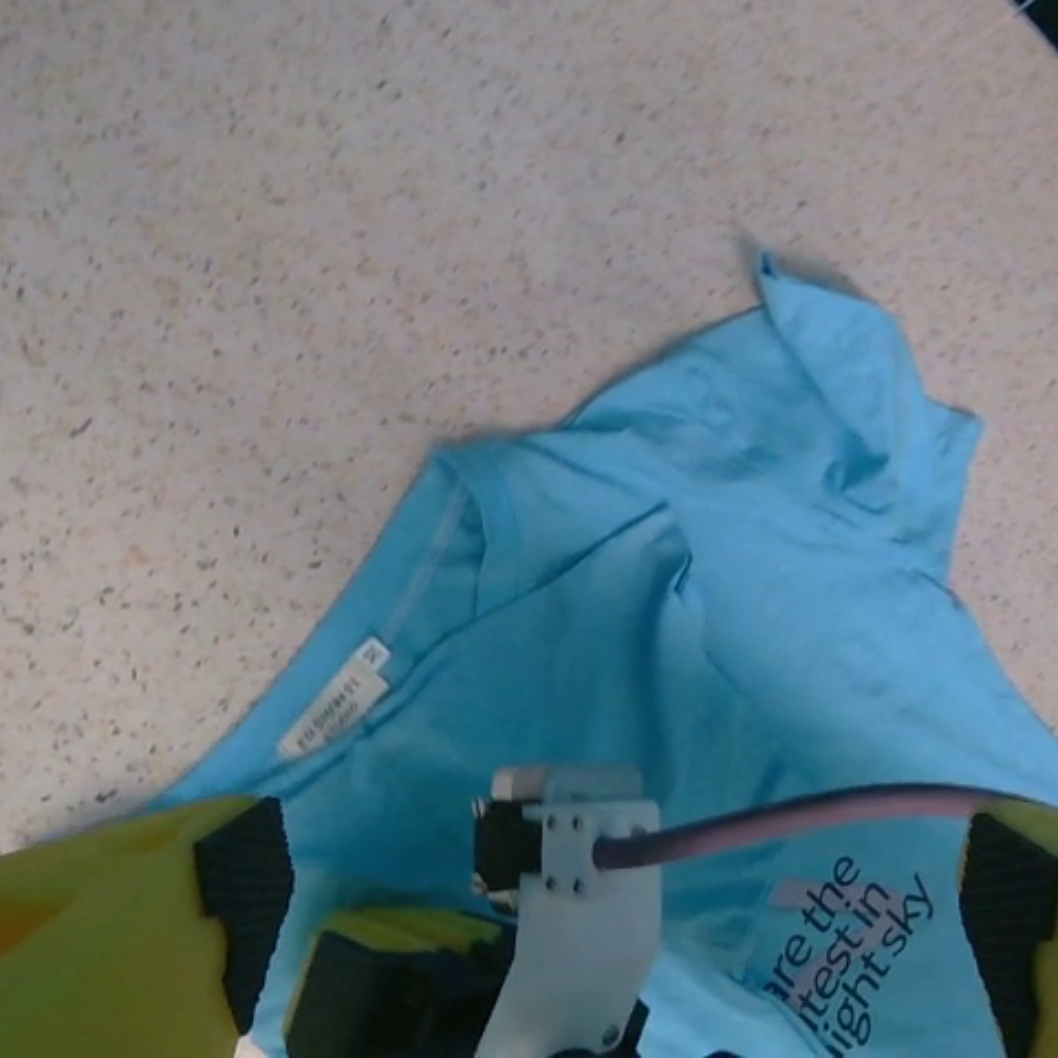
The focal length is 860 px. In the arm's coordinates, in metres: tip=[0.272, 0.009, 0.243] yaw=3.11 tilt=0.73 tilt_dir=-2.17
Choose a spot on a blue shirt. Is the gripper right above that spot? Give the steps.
Blue shirt: at (783, 660)
Going straight down, the gripper lands at: (334, 697)
Gap right in the image ≈ 0.189 m
Gap up in the image ≈ 0.011 m
Image right, in the arm's axes = (cos(yaw), sin(yaw)) = (cos(3.11), sin(3.11)) = (-1.000, 0.032)
Image up, in the arm's axes = (-sin(yaw), cos(yaw)) = (-0.032, -1.000)
Move = gap right * image right + gap up * image up = 0.189 * (-1.000, 0.032) + 0.011 * (-0.032, -1.000) = (-0.189, -0.005) m
New position = tip + move = (0.272, 0.009) + (-0.189, -0.005) = (0.083, 0.004) m
Distance to move = sqrt((-0.189)^2 + (-0.005)^2) = 0.189 m
Lined up (within 0.02 m)? 0.189 >= 0.02, so no
